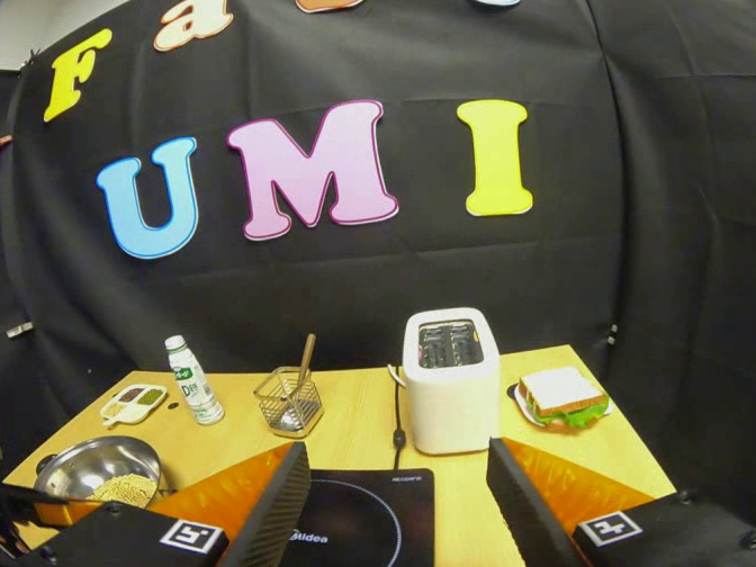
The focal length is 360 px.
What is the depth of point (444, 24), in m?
0.658
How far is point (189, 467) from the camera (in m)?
0.471
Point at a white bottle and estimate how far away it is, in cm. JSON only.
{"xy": [189, 375], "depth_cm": 57.6}
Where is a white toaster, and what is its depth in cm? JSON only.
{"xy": [449, 347], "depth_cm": 50.5}
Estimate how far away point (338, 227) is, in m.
0.814
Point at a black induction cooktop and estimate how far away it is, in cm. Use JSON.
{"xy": [343, 546], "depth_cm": 28.1}
